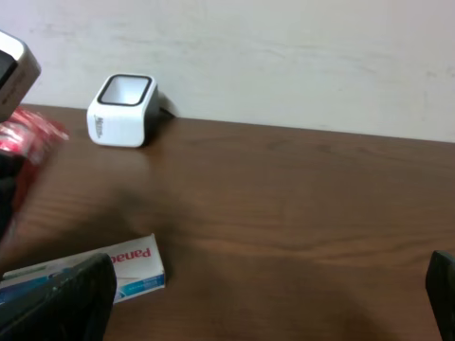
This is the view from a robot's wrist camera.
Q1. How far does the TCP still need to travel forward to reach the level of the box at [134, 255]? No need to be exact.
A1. approx. 14 centimeters

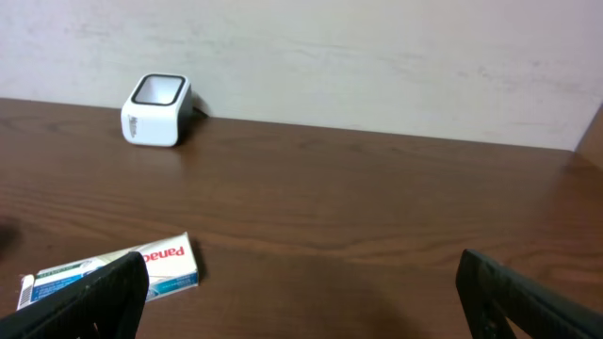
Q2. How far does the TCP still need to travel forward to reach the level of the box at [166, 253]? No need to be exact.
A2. approx. 14 centimeters

